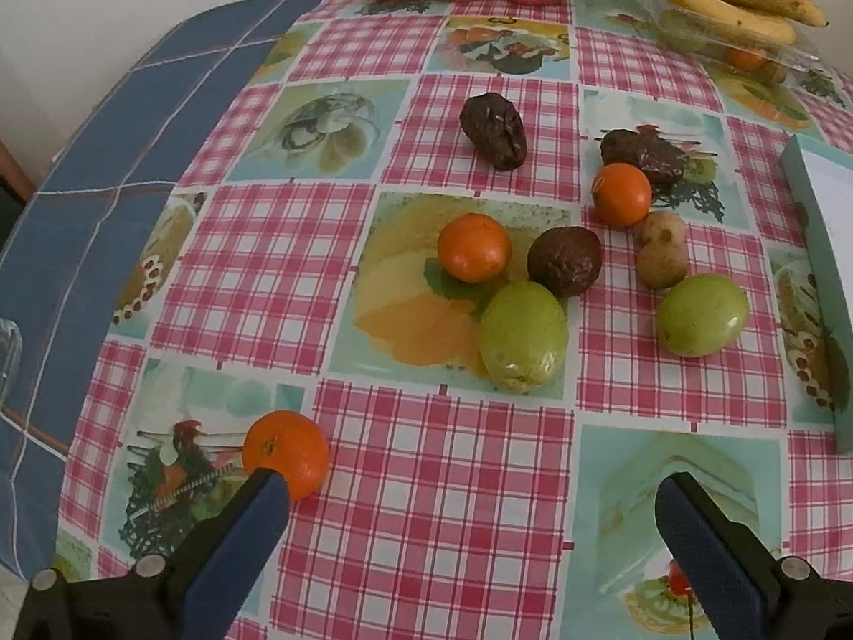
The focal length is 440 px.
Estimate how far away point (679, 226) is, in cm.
21.2
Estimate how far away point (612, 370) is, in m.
0.202
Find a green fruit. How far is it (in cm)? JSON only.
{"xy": [523, 334], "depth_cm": 17.8}
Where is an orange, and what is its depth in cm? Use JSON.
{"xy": [475, 247], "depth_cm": 20.1}
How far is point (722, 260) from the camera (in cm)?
22.6
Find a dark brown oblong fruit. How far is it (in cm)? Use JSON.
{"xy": [562, 260], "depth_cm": 19.5}
